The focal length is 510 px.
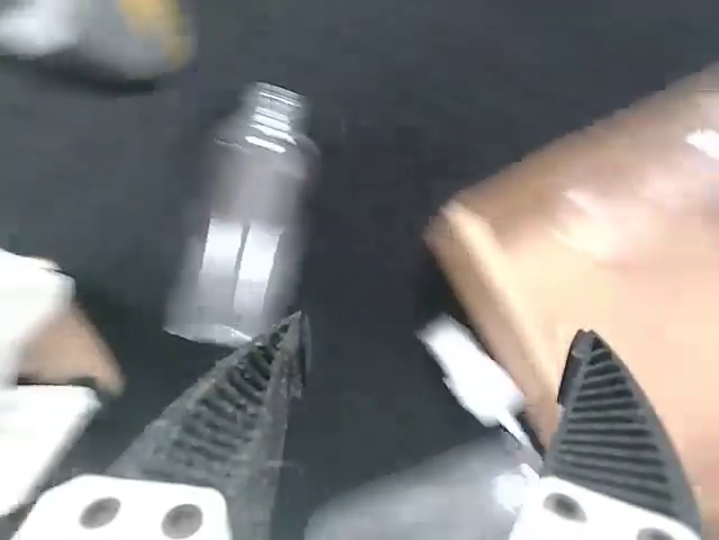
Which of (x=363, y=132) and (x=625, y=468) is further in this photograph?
(x=363, y=132)

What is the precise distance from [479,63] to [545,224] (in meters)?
0.086

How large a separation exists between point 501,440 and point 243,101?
198 mm

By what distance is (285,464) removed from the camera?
226mm

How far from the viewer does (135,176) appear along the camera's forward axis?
23.7cm

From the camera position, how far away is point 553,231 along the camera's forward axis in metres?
0.245

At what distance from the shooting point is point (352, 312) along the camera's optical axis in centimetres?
23.6

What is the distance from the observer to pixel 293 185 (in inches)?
9.47

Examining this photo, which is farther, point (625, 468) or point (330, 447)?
point (330, 447)

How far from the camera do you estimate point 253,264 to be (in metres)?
0.232

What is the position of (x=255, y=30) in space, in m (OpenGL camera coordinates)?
(-0.047, 0.113, -0.248)

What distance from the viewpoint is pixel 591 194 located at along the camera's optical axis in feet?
0.814

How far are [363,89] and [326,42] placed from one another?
0.097 feet

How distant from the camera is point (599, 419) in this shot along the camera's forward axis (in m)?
0.091

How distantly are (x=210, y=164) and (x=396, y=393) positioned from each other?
13.6 centimetres

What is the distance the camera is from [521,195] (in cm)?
24.6

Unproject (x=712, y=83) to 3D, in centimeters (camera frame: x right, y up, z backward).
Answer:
(18.4, 9.3, -26.0)

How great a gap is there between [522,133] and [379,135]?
7.1 centimetres

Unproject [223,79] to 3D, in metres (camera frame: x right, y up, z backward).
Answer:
(-0.062, 0.089, -0.245)

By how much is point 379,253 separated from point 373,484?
103mm
